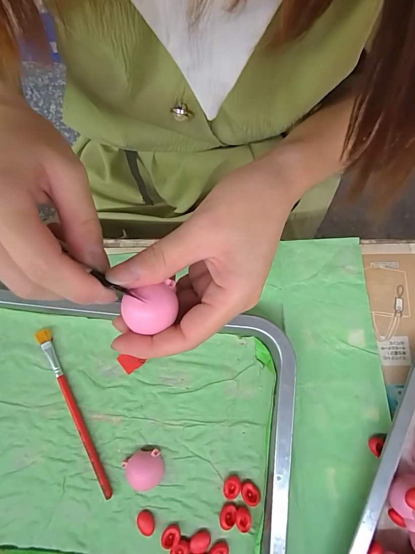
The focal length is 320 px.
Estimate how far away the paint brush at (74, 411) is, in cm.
25.8
